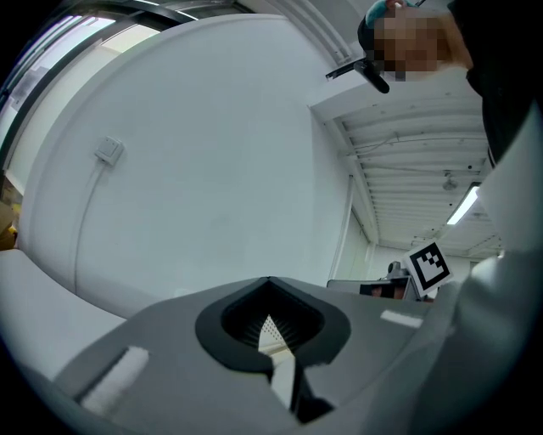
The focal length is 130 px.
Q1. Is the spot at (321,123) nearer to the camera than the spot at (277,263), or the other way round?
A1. spot at (277,263)

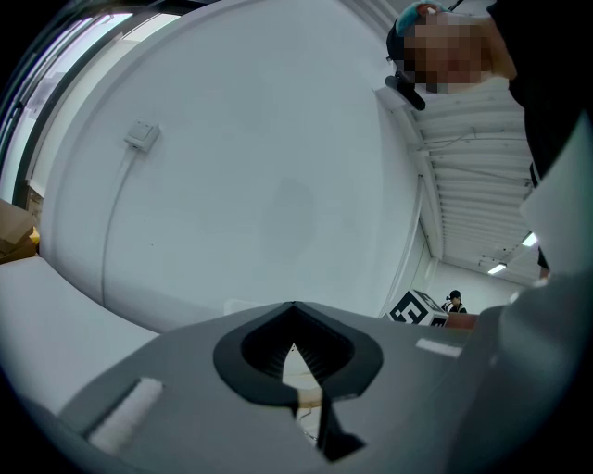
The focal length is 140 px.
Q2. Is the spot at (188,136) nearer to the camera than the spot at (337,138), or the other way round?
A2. spot at (188,136)

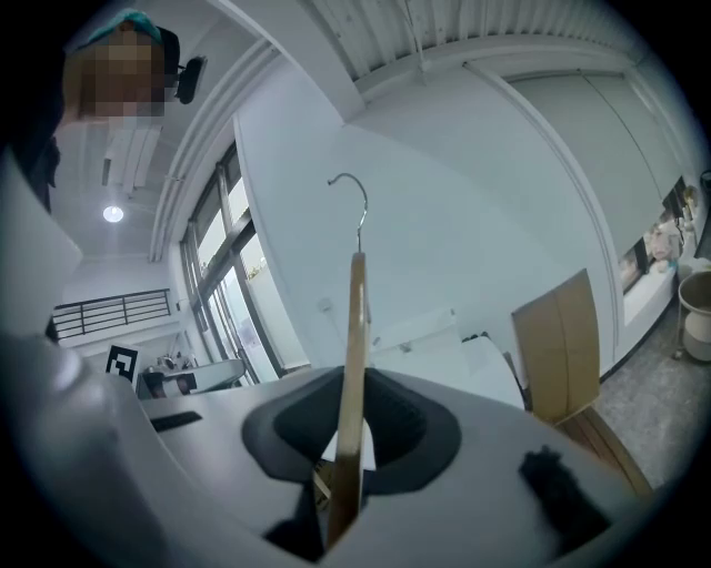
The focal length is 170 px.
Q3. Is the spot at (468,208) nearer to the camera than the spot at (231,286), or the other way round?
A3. spot at (468,208)

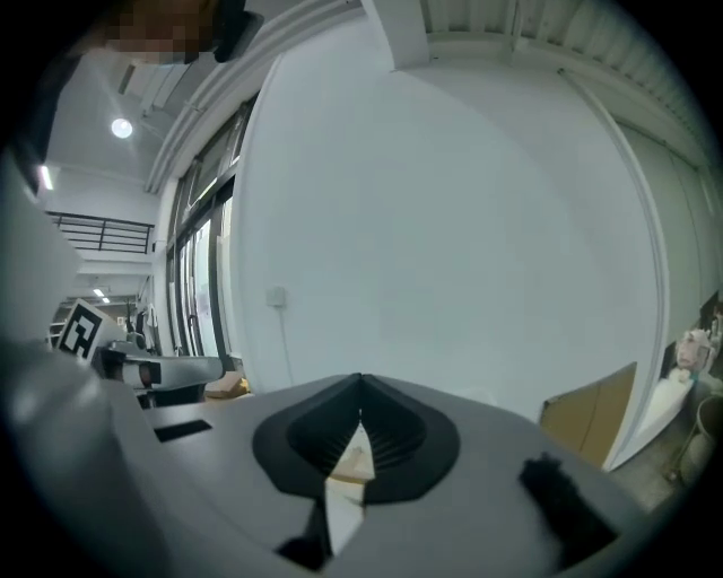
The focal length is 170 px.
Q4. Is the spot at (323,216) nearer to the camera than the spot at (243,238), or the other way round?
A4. spot at (323,216)

